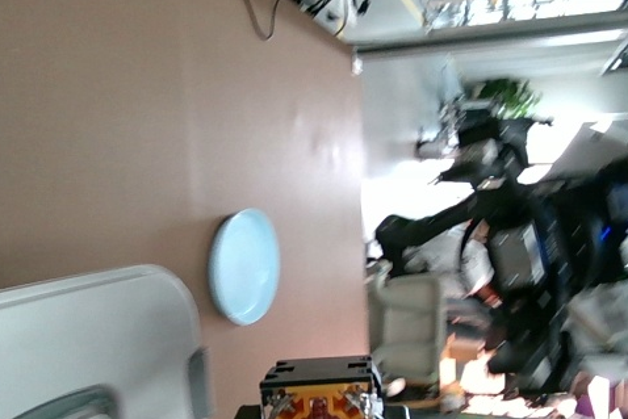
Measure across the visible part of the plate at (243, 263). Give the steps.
Actual size ~ 18.5 cm
Edges: (243, 210), (243, 325)
Size in the image = 325 - 210 = 115 px
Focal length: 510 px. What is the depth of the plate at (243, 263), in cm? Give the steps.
Depth = focal length * actual size / size in the image = 510 * 18.5 / 115 = 82.0 cm
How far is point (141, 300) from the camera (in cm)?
42.4
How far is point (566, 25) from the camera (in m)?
1.164
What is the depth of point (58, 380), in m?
0.344
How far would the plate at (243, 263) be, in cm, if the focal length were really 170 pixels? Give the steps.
Depth = focal length * actual size / size in the image = 170 * 18.5 / 115 = 27.3 cm
